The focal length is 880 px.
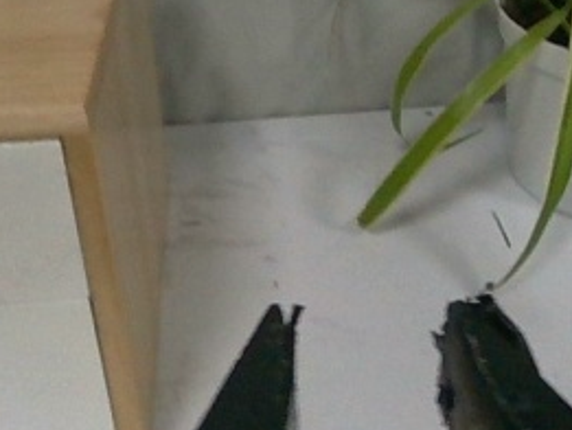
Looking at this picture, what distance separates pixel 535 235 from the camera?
503mm

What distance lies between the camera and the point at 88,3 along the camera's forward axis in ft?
1.274

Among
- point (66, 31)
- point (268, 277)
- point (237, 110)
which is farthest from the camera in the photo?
point (237, 110)

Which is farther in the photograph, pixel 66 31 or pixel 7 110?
pixel 66 31

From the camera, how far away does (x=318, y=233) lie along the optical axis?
0.584 meters

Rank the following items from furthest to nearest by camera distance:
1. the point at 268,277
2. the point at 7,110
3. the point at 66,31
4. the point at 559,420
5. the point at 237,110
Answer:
the point at 237,110, the point at 268,277, the point at 66,31, the point at 7,110, the point at 559,420

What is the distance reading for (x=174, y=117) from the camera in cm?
68.0

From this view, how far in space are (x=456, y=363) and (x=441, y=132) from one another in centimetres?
43.3

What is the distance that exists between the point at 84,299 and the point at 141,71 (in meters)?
0.162

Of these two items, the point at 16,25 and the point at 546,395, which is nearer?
the point at 546,395

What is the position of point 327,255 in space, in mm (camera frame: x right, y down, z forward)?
(26, 25, 566)

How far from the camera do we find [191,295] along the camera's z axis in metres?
0.540

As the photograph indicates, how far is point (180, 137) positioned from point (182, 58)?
67mm

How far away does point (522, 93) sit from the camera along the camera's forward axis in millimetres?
562

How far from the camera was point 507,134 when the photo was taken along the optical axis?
61.9 centimetres

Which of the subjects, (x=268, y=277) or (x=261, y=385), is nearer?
(x=261, y=385)

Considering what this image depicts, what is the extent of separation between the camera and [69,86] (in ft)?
1.065

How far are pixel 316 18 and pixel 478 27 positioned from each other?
119 mm

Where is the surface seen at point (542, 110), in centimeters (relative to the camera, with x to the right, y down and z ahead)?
(16.1, -6.6, 54.8)

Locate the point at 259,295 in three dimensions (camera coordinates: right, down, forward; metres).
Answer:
(-0.016, 0.048, 0.538)

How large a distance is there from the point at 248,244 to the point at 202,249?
3.0 centimetres

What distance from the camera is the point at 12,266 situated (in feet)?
1.150

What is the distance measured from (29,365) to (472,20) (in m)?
0.407
